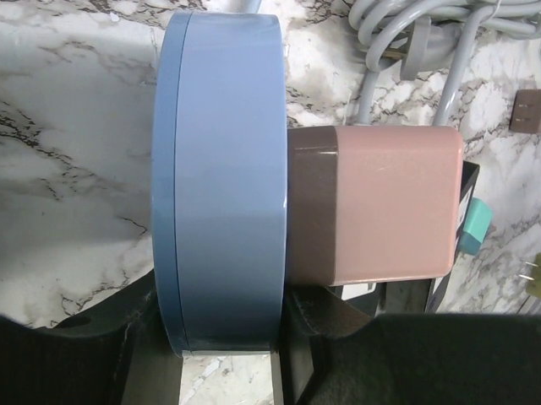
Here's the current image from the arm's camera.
> Compute the depth of the pink plug at pixel (377, 202) in camera coordinates. Report lengths in m.
The pink plug at pixel (377, 202) sits about 0.090m away.
> How far does the round blue socket at pixel (220, 177) lie from the point of view of this shot? Report lengths in m.
That's 0.074m.
> Say whether the surface at (484, 244) sits closer to the lens than the surface at (445, 117) does.
Nope
> How far away does the surface at (398, 194) sit from the point where this was shot? Report lengths in m.
Roughly 0.090m.
> Estimate the real-world distance between the round blue socket at pixel (220, 177) and the surface at (160, 142). Report lengths in m.
I get 0.014m.
